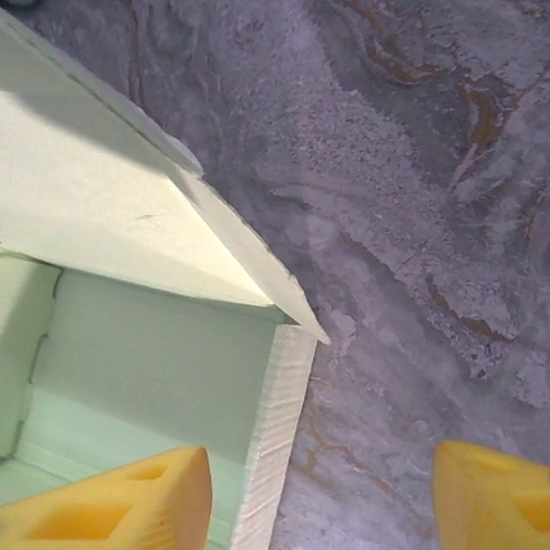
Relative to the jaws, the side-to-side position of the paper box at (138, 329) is 0.087 m left.
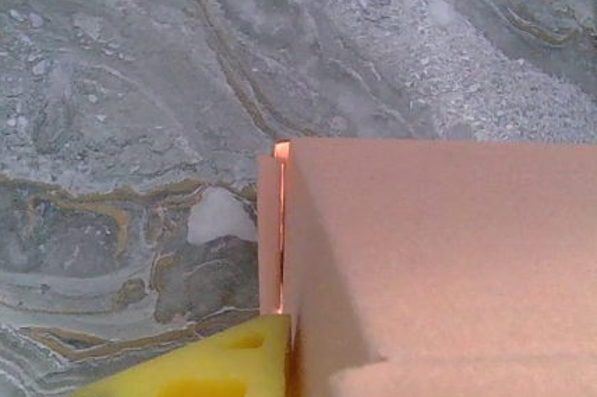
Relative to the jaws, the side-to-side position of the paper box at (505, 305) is 0.022 m right.
